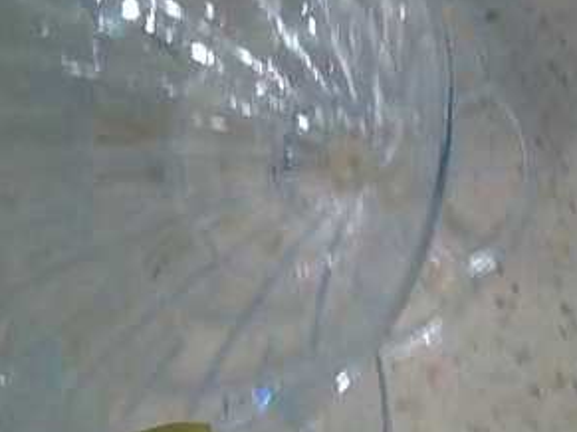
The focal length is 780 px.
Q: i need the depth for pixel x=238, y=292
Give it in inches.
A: 8.2 inches
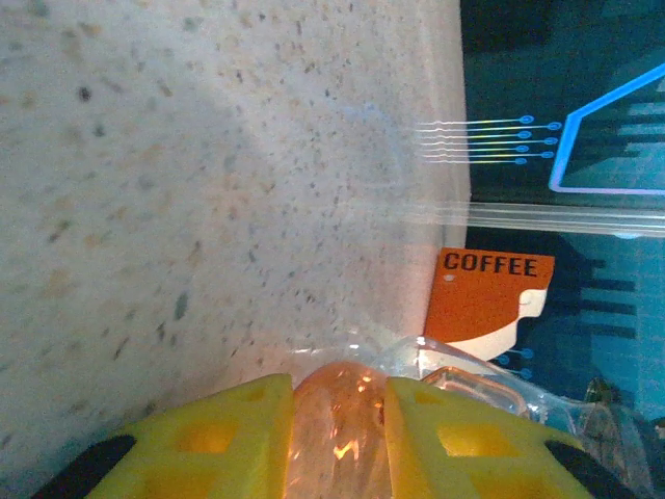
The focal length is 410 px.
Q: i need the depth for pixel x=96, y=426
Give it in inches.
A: 2.5 inches
